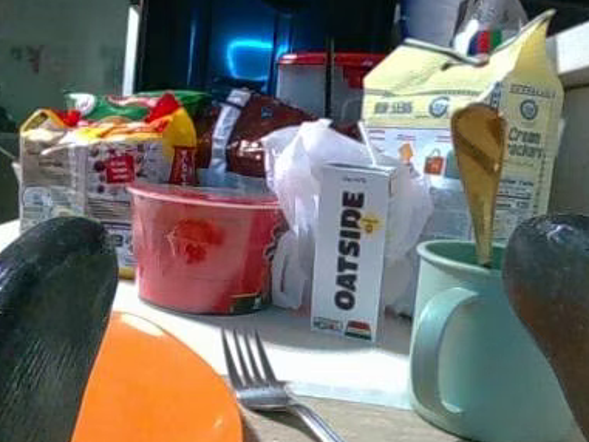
(1) Find the distance between the point at 399,90 and the camera. Answer in centimeters.
Solution: 51.0 centimetres
(2) Find the distance between the point at 449,354 and the camera. Answer in centimeters.
Solution: 27.8 centimetres
(3) Find the distance between the point at 147,144 and the camera. Answer in centimeters.
Solution: 51.1 centimetres
